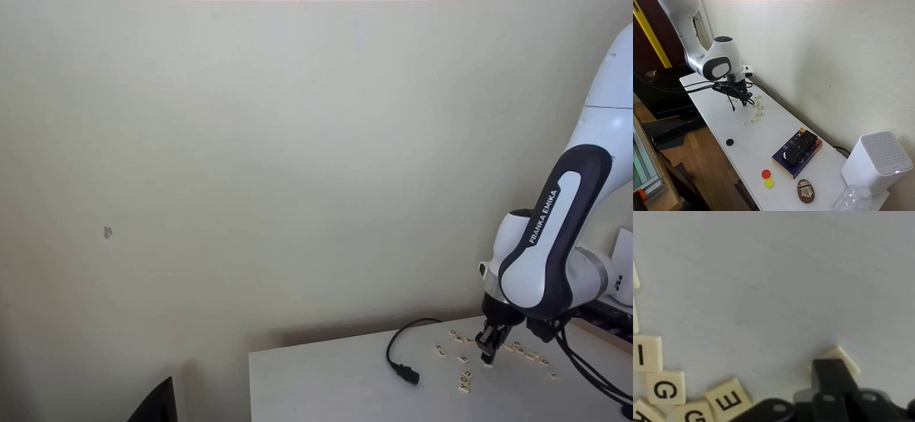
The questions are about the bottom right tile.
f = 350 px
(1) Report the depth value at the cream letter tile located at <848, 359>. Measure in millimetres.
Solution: roughly 171 mm
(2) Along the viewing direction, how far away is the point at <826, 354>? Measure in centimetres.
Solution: roughly 16.9 cm
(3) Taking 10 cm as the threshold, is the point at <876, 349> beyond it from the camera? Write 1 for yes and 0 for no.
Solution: 1
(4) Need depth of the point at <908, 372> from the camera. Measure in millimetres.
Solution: roughly 175 mm
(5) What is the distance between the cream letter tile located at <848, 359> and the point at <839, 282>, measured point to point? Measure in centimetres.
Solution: roughly 3.9 cm
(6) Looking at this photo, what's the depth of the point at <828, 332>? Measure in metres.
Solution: roughly 0.167 m
